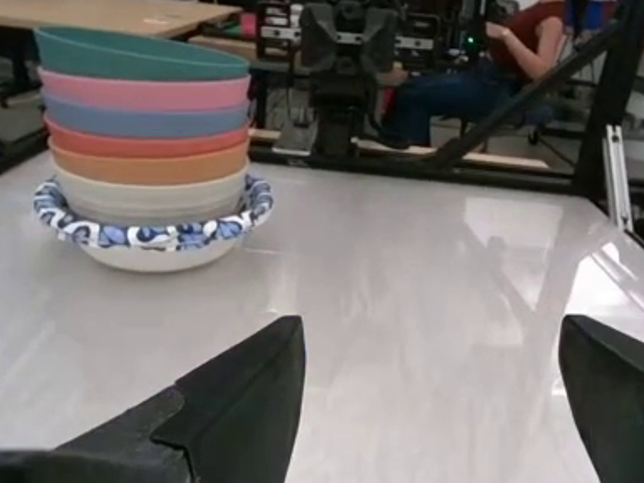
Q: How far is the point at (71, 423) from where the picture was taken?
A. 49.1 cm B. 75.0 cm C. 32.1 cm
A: C
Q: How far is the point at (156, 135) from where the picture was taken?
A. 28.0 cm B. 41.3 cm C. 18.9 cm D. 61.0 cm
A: B
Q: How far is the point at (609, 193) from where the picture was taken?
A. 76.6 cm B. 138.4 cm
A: A
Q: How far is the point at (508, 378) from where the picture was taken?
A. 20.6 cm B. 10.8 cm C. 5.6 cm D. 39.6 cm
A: D
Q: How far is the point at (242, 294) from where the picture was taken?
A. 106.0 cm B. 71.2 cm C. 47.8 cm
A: C
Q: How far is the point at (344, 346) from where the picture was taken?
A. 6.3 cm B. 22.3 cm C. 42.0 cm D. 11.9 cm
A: C
